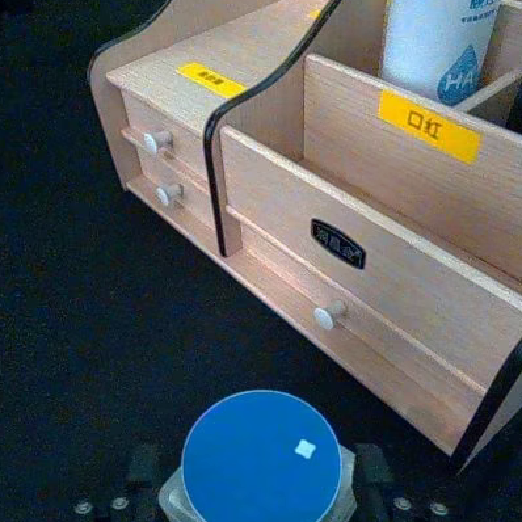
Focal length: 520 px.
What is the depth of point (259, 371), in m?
0.26
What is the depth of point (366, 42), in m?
0.28
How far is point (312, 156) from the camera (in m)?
0.29
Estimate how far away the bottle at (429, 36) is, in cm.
21.9
